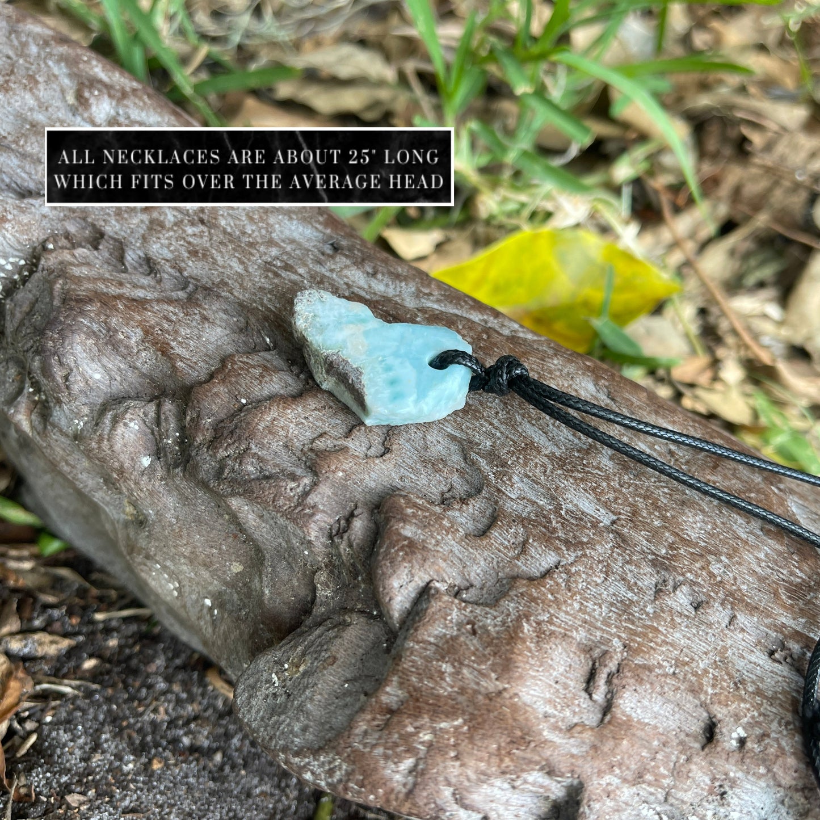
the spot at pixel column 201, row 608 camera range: 9.1 in
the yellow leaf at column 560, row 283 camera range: 11.7 in
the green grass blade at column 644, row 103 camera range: 11.3 in
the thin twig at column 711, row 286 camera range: 13.0 in
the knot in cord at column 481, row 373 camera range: 9.0 in
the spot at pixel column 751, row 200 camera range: 13.7 in
